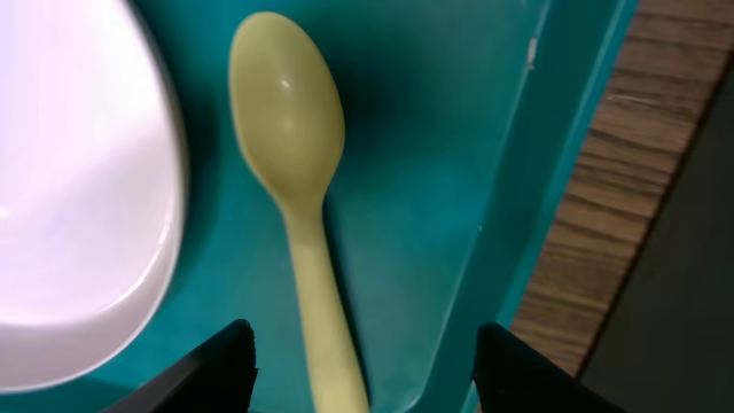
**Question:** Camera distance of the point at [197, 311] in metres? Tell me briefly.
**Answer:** The camera is 0.145 metres from the point at [197, 311].

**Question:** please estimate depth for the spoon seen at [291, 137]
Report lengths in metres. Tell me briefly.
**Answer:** Looks like 0.106 metres.

